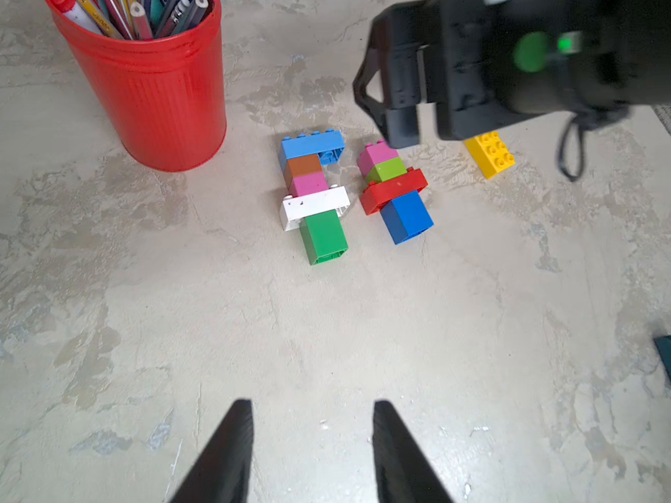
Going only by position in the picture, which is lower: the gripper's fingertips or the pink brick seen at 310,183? The gripper's fingertips.
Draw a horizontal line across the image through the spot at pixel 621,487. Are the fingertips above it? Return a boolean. True.
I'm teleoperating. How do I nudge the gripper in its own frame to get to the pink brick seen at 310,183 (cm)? Left by 0.6 cm, down by 3.1 cm, forward by 25.0 cm.
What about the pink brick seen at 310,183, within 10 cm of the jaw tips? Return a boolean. False
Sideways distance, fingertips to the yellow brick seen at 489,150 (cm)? Right by 20.1 cm.
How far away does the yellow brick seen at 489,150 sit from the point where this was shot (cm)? 40.3 cm.
